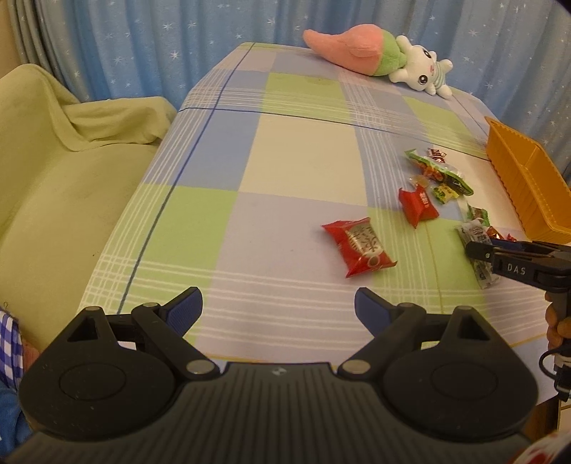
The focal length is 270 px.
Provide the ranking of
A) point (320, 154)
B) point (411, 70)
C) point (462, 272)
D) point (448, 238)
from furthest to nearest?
point (411, 70), point (320, 154), point (448, 238), point (462, 272)

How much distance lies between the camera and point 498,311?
0.218 m

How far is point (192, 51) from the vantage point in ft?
2.383

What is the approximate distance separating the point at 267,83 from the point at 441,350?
510mm

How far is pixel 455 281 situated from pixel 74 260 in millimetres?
828

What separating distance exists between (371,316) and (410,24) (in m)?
0.860

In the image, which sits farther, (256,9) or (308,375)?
(256,9)

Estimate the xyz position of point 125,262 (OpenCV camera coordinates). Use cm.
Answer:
(-14.9, 3.5, 22.7)

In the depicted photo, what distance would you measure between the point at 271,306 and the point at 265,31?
0.791m

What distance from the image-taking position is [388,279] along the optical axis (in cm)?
23.9

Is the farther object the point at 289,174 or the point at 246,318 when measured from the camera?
the point at 289,174

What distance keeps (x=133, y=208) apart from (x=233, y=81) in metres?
0.335

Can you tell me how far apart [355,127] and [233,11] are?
23.68 inches

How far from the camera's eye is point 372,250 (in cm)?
22.3

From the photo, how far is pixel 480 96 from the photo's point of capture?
0.723 m

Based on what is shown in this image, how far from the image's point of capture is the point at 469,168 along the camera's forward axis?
14.49 inches

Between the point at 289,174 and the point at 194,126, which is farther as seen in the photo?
the point at 194,126

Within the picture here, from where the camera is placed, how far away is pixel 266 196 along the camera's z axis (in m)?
0.290

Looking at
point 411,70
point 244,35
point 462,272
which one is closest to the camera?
point 462,272

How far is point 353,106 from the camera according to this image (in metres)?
0.432

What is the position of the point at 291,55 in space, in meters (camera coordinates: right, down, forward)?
(0.031, -0.432, 0.577)

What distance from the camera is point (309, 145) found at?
0.350 meters

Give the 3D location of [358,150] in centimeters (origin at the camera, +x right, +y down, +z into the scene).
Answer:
(11.2, -10.7, 35.5)
